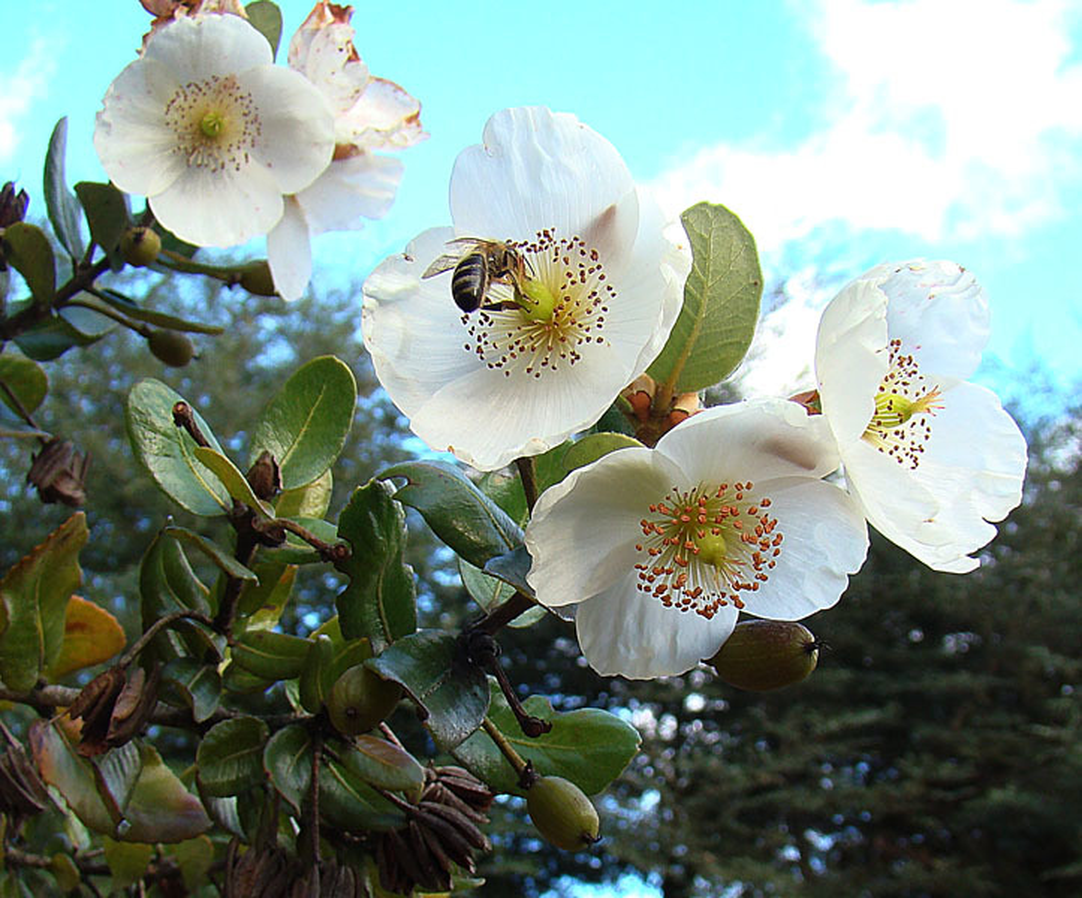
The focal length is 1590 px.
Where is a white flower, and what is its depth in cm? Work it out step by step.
Pixel: (567, 279)
Endpoints: (442, 449), (609, 144)
Span in the image = √((609 − 442)² + (449 − 144)²) = 348 px
Real span ≈ 5.1 cm
Depth = focal length × real span ÷ span in the image = 1590 × 5.1 ÷ 348 = 23.3 cm
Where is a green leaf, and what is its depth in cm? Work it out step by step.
Pixel: (713, 303)
Endpoints: (693, 391), (731, 213)
Span in the image = √((731 − 693)² + (391 − 213)²) = 182 px
Real span ≈ 2.7 cm
Depth = focal length × real span ÷ span in the image = 1590 × 2.7 ÷ 182 = 23.6 cm
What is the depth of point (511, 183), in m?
0.235
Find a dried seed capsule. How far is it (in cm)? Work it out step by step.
Pixel: (766, 654)
Endpoints: (708, 663), (819, 644)
Span in the image = √((819 − 708)² + (663 − 644)²) = 113 px
Real span ≈ 1.6 cm
Depth = focal length × real span ÷ span in the image = 1590 × 1.6 ÷ 113 = 22.5 cm
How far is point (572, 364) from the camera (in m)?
0.234
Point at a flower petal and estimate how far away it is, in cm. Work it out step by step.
Pixel: (752, 443)
Endpoints: (657, 443), (832, 442)
Span in the image = √((832 − 657)² + (443 − 442)²) = 175 px
Real span ≈ 2.4 cm
Depth = focal length × real span ÷ span in the image = 1590 × 2.4 ÷ 175 = 21.8 cm
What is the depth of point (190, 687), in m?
0.259
